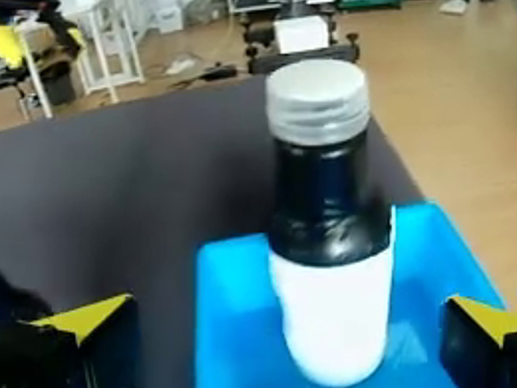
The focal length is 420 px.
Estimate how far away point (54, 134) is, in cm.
58.7
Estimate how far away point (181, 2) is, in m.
3.896
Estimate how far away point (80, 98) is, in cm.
265.8
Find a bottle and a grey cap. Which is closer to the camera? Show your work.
Bottle: at (329, 233), depth: about 17.6 cm
Grey cap: at (317, 98), depth: about 15.1 cm
Comparison: 15.1 < 17.6
Answer: grey cap
